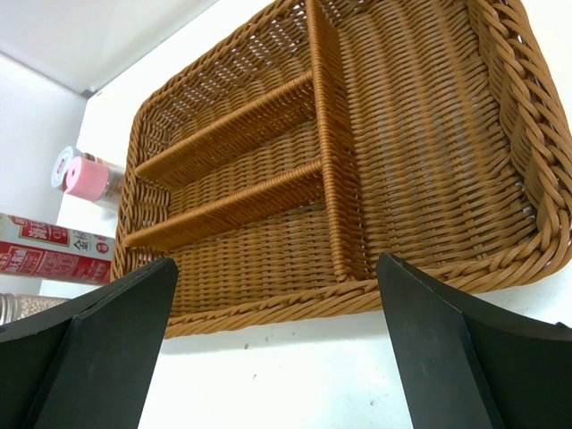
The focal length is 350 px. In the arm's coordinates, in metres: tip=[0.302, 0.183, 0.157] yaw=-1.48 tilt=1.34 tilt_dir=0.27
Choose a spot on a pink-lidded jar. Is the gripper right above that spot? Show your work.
Pink-lidded jar: at (89, 179)
Where the gripper would land: (358, 291)
Error right in the image ~ -0.301 m
Error up in the image ~ 0.162 m
Image right, in the arm's axes = (cos(yaw), sin(yaw)) = (cos(-1.48), sin(-1.48)) = (0.091, -0.996)
Image up, in the arm's axes = (-sin(yaw), cos(yaw)) = (0.996, 0.091)
Move = error right * image right + error up * image up = -0.301 * (0.091, -0.996) + 0.162 * (0.996, 0.091) = (0.134, 0.315) m
Target = tip + move = (0.302, 0.183) + (0.134, 0.315) = (0.436, 0.498) m
Distance to move = sqrt(0.134**2 + 0.315**2) = 0.342 m
Lined up (within 0.02 m)? 0.342 >= 0.02, so no
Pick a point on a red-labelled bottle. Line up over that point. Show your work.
Red-labelled bottle: at (45, 250)
Where the gripper would land: (358, 291)
Error right in the image ~ -0.335 m
Error up in the image ~ 0.080 m
Image right, in the arm's axes = (cos(yaw), sin(yaw)) = (cos(-1.48), sin(-1.48)) = (0.091, -0.996)
Image up, in the arm's axes = (-sin(yaw), cos(yaw)) = (0.996, 0.091)
Move = error right * image right + error up * image up = -0.335 * (0.091, -0.996) + 0.080 * (0.996, 0.091) = (0.049, 0.341) m
Target = tip + move = (0.302, 0.183) + (0.049, 0.341) = (0.351, 0.524) m
Distance to move = sqrt(0.049**2 + 0.341**2) = 0.345 m
Lined up before moving (within 0.02 m)? 0.345 >= 0.02, so no
